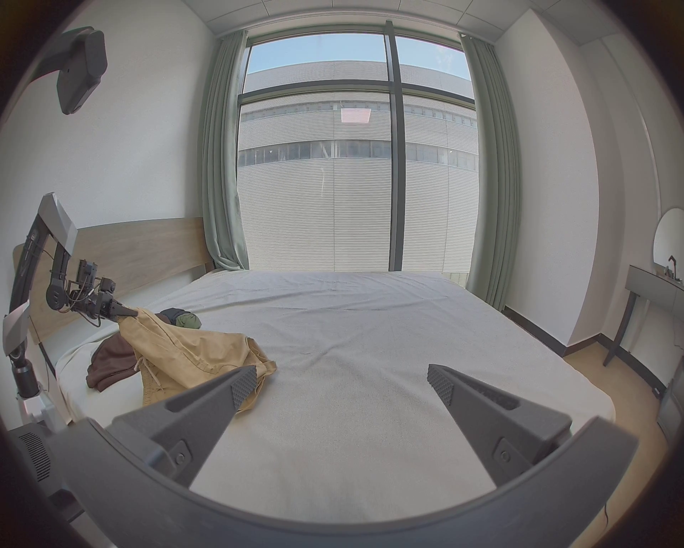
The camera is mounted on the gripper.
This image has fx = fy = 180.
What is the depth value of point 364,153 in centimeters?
140 centimeters from the camera.
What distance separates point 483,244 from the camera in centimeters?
It's about 130 centimeters away.
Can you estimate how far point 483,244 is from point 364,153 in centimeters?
My estimate is 127 centimeters.
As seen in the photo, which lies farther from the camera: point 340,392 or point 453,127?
I'd go with point 453,127.
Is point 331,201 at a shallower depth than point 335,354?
no
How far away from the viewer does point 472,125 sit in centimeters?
118 centimeters or so.
